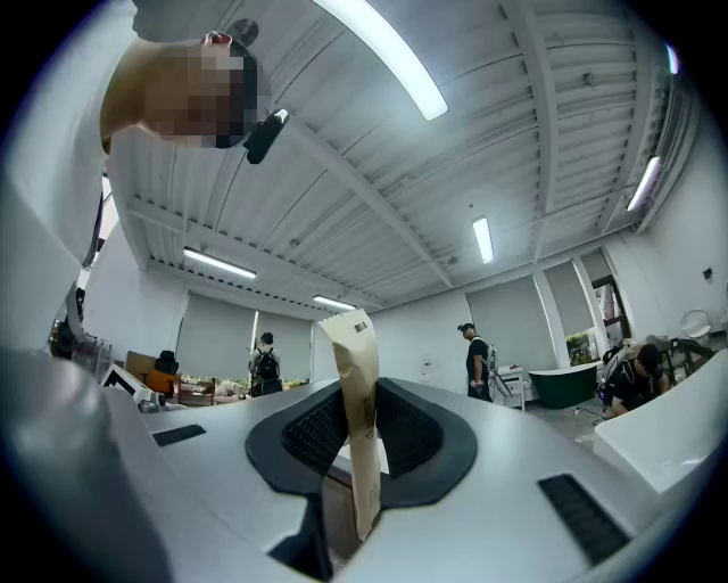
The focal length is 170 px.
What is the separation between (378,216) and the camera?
209.4 centimetres

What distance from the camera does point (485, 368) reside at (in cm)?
193.5

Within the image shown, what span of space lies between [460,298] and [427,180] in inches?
118.86

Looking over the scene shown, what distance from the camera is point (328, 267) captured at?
3.14 meters

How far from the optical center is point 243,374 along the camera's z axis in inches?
138.07

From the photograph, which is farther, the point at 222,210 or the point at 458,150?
the point at 222,210

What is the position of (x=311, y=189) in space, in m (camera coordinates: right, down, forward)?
(-0.588, -1.133, 1.662)

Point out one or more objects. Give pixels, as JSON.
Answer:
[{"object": "packet", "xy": [358, 400]}]

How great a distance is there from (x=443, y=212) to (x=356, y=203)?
3.710ft

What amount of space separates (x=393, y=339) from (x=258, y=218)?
4109 mm

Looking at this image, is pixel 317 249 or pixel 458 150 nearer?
pixel 458 150

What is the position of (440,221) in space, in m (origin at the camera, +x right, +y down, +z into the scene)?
(1.049, -0.995, 2.162)

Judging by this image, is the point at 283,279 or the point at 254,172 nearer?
the point at 254,172

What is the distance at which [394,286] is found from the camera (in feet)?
13.25

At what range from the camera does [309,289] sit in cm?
405.5

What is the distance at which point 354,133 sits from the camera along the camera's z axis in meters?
1.17

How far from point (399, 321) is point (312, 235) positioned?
3.29 meters

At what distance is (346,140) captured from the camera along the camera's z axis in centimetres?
122.3
